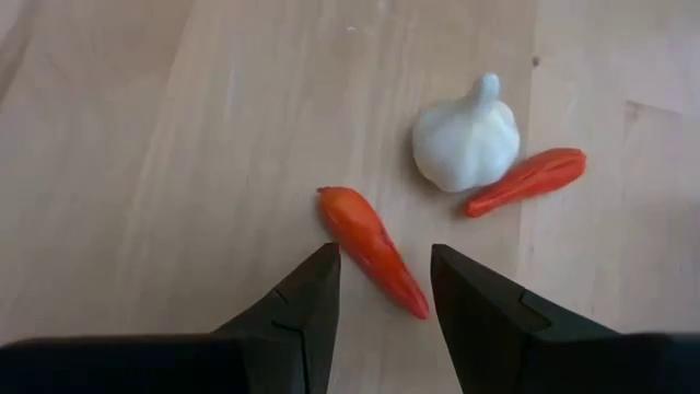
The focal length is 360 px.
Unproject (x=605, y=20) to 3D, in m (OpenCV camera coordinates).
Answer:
(0.119, -0.084, 0.166)

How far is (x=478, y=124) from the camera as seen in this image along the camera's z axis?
0.366ft

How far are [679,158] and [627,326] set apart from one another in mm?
81

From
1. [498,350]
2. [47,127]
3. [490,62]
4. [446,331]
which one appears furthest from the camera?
[490,62]

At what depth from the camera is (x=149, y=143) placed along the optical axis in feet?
0.396

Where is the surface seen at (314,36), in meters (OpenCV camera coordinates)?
(-0.014, -0.063, 0.139)

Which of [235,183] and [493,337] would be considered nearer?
[493,337]

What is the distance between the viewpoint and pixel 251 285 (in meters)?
0.118

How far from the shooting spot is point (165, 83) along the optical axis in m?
0.125

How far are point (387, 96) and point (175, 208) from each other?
8.7 centimetres

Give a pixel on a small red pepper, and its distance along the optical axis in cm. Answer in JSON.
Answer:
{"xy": [372, 251], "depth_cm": 11.7}

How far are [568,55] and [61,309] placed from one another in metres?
0.216

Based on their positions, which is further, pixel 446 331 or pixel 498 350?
pixel 446 331

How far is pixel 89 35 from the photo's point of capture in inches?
4.87

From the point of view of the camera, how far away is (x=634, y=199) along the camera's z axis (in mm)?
151

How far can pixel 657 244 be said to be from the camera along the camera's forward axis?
149mm

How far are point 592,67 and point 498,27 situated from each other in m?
0.048

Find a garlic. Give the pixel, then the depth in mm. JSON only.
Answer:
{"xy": [467, 143], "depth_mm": 113}

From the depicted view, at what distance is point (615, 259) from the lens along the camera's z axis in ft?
0.473
